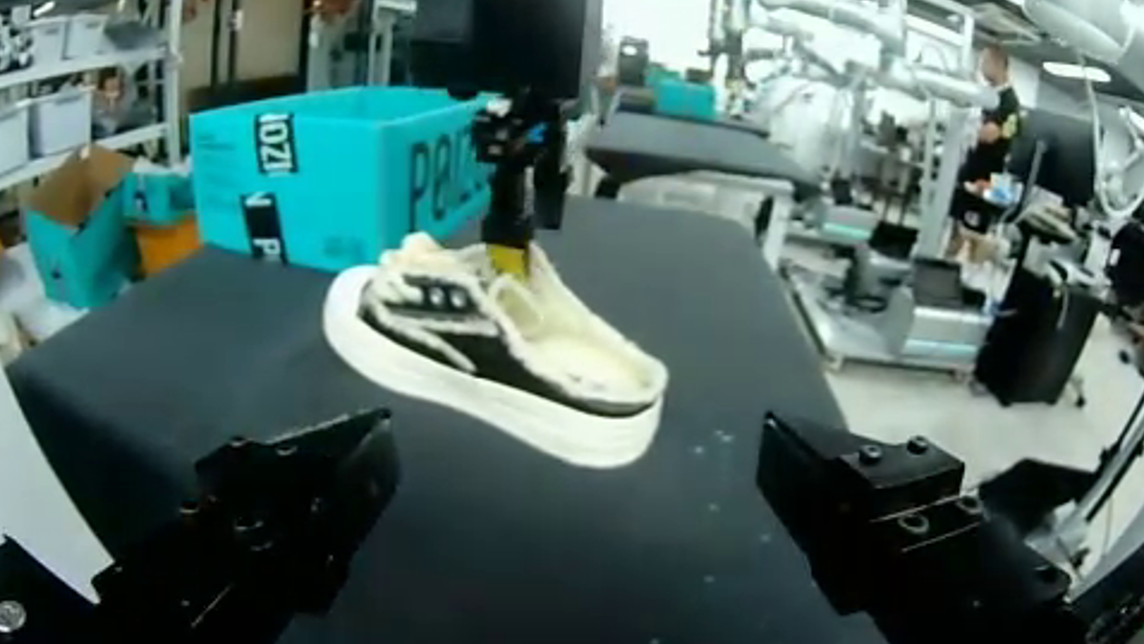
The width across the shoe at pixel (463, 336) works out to 11.4 centimeters.
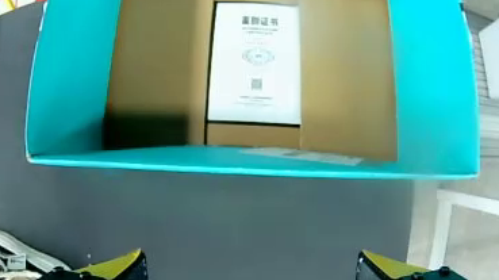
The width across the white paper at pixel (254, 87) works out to 11.1 centimeters.
